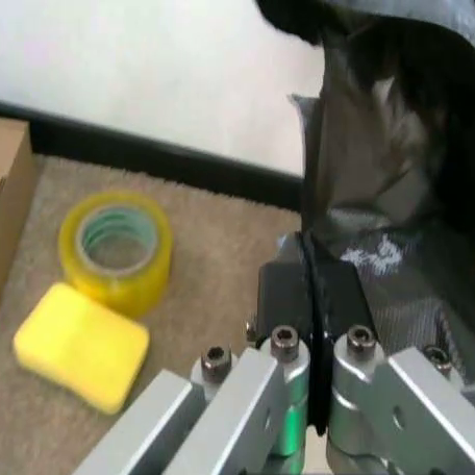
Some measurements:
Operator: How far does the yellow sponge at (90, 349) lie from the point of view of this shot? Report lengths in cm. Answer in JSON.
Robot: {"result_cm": 33.2}
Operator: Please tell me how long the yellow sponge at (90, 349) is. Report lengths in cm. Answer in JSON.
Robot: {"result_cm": 11.2}
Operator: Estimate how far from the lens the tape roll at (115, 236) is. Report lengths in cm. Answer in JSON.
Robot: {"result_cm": 42.6}
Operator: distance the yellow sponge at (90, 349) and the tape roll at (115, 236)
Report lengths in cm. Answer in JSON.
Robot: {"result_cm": 13.0}
